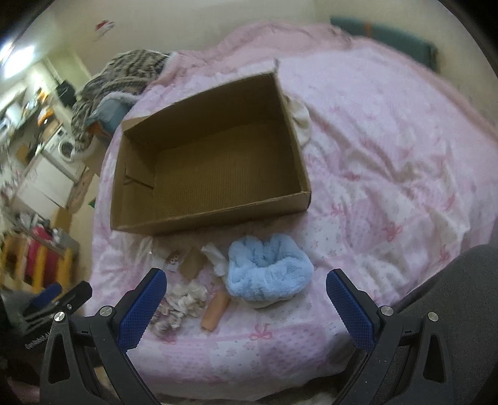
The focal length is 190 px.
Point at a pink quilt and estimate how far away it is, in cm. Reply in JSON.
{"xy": [401, 160], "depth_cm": 23.7}
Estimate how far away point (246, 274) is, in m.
0.193
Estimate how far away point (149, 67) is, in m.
0.660
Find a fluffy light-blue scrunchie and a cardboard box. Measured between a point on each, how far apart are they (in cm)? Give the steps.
Fluffy light-blue scrunchie: at (272, 270), depth ~ 18.6 cm
Cardboard box: at (217, 158), depth ~ 32.7 cm
Offset across the image ~ 17.6 cm
Depth offset = 32.7 - 18.6 = 14.1 cm
Total distance = sqrt(offset across the image**2 + depth offset**2) = sqrt(17.6**2 + 14.1**2) = 22.6 cm
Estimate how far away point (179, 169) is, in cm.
34.8
